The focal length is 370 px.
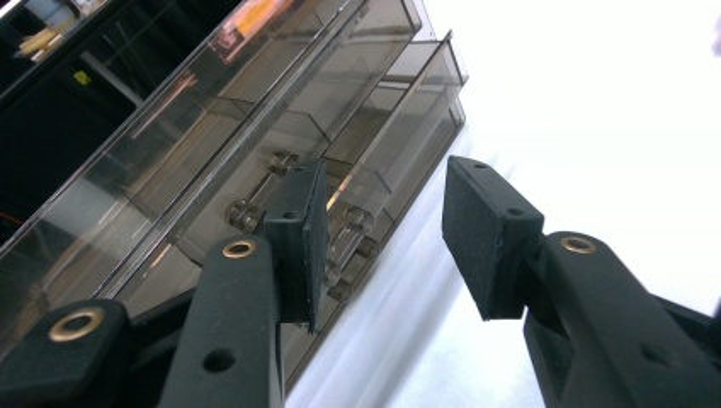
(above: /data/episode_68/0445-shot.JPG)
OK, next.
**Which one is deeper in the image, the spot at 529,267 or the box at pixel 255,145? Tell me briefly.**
The box at pixel 255,145 is more distant.

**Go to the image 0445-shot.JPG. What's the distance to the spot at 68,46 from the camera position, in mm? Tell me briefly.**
Maybe 957 mm.

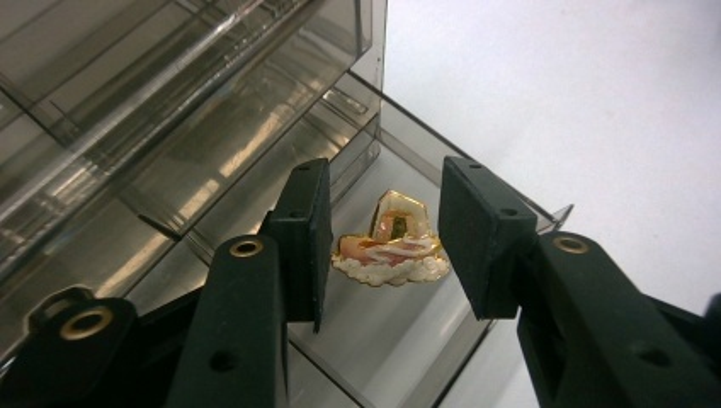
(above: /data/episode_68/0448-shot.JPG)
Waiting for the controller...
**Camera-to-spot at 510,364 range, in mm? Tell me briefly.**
Looks like 146 mm.

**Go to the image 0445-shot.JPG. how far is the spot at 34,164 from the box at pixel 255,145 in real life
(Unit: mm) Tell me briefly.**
Roughly 1309 mm in a straight line.

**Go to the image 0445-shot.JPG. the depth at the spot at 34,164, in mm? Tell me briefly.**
Roughly 1070 mm.

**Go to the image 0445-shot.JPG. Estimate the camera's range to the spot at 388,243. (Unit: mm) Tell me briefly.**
About 211 mm.

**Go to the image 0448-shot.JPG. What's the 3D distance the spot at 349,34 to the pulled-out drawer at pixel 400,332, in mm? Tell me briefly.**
Estimated: 113 mm.

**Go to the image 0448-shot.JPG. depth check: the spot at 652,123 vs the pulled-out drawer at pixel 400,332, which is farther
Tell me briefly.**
The spot at 652,123.

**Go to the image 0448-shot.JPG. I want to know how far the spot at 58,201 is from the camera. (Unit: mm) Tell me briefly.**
About 61 mm.

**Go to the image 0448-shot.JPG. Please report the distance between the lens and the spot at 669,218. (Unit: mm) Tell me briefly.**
Roughly 167 mm from the viewpoint.

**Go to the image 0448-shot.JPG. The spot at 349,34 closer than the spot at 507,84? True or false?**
True

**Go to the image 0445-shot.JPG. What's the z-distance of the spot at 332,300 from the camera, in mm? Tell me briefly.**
191 mm or so.

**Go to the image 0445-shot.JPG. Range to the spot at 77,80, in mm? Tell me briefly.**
Estimated at 1084 mm.

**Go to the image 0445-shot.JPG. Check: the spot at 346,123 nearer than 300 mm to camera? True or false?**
True

